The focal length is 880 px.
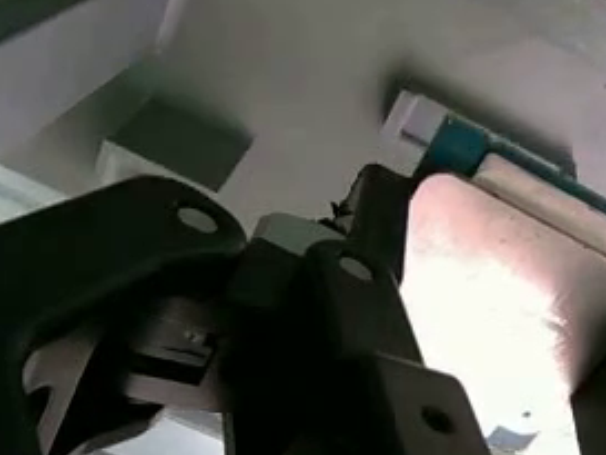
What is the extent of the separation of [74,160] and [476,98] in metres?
0.130

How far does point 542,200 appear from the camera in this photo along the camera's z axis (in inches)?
5.52

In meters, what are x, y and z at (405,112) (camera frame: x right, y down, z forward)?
(0.030, -0.033, 0.256)

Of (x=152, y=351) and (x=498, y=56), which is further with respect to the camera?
(x=498, y=56)

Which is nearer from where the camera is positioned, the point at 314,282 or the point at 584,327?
the point at 314,282

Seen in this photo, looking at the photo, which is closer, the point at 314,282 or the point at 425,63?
the point at 314,282

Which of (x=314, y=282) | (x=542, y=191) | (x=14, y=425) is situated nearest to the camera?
(x=14, y=425)

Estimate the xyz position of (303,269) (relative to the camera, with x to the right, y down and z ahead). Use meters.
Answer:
(0.000, 0.006, 0.117)

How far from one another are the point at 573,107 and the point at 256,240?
0.164 meters

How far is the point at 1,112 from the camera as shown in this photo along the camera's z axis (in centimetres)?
18.0

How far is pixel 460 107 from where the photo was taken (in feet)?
0.868

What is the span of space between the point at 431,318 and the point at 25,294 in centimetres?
7.7

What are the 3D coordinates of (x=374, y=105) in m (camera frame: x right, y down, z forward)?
(0.022, -0.036, 0.271)

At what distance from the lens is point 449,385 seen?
94 millimetres

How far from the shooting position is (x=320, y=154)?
281 millimetres

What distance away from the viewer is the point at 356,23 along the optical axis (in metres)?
0.261

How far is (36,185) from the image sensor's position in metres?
0.315

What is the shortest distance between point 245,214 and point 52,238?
0.194 meters

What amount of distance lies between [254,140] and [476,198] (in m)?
0.149

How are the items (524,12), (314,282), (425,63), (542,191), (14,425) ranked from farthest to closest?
(425,63) > (524,12) > (542,191) > (314,282) > (14,425)

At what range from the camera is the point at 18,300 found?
3.54 inches

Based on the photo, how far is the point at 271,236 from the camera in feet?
0.409

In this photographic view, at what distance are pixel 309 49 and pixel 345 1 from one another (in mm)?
18
